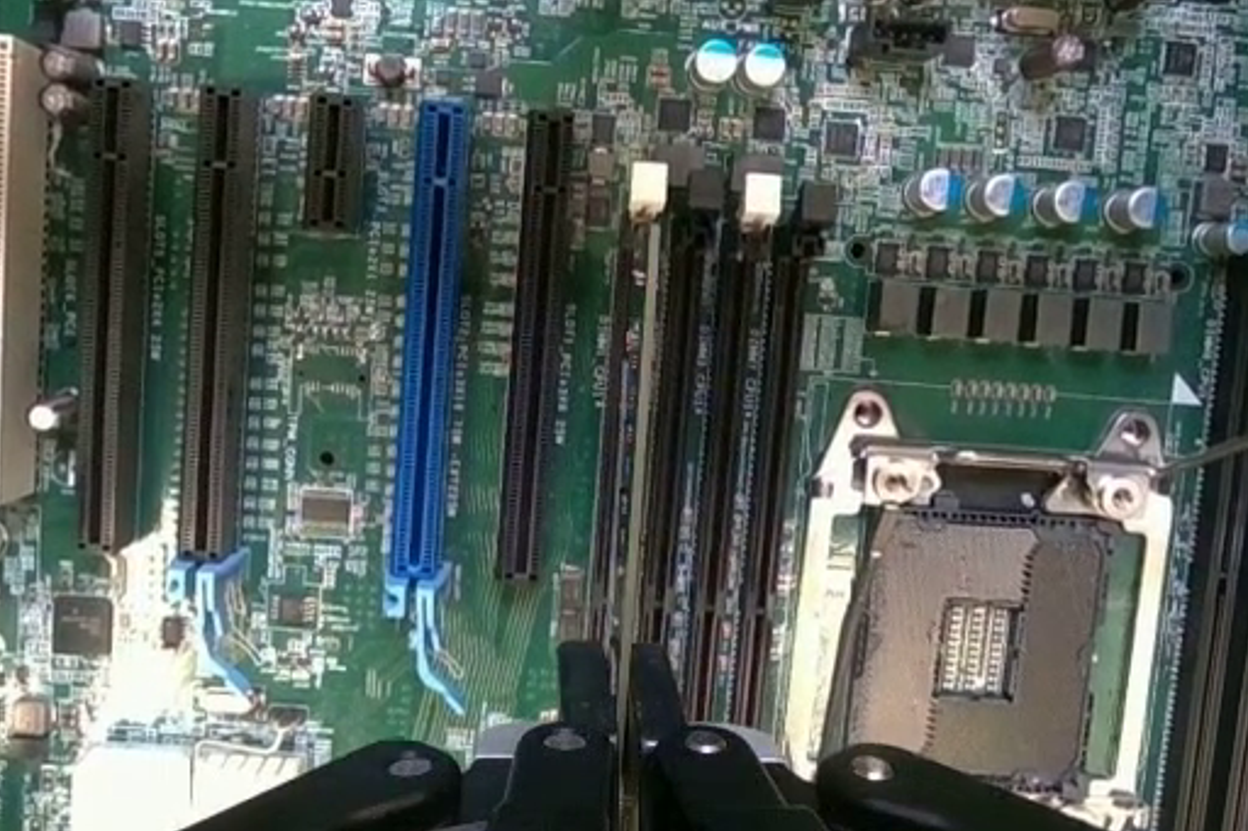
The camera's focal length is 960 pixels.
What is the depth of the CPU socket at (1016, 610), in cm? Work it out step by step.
Real span ~ 7.6 cm
Opposite edges: (801, 590), (1155, 624)
Span in the image = sqrt((1155 - 801)**2 + (624 - 590)**2) = 356 px
Depth = focal length * real span / span in the image = 960 * 7.6 / 356 = 20.5 cm
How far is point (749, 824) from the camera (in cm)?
9.0
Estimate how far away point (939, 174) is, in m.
0.18
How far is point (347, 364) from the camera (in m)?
0.19
